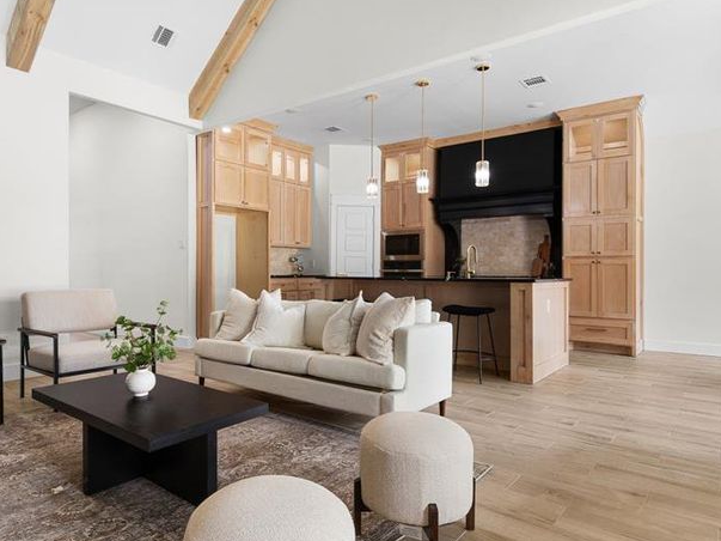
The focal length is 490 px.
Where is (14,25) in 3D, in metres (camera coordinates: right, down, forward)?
(-3.07, -2.17, 4.18)

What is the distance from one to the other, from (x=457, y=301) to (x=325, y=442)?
291cm

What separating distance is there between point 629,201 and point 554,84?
172cm

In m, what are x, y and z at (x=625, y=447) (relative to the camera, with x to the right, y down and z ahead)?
(1.60, 1.07, 3.12)

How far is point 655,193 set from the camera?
6.69 metres

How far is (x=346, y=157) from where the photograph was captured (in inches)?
328

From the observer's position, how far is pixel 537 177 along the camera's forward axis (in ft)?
22.5

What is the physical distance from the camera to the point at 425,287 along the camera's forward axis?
5.65 meters

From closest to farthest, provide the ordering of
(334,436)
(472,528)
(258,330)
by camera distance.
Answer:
(472,528), (334,436), (258,330)

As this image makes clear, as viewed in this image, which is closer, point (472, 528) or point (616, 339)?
point (472, 528)

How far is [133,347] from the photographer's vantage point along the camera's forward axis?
8.00ft

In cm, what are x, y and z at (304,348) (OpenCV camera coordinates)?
(-46, 63, 392)

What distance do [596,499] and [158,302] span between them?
5.97 m

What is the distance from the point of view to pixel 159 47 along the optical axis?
16.8 feet

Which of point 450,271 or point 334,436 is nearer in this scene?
point 334,436

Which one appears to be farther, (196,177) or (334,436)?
(196,177)

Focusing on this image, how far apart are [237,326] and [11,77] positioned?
318cm

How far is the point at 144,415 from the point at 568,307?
16.0 feet

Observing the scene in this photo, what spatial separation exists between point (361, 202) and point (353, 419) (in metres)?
5.28

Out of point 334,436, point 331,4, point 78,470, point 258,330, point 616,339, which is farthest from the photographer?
point 616,339

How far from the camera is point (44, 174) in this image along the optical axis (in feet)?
15.1

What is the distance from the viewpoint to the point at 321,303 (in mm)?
4074

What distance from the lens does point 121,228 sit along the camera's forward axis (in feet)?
24.2
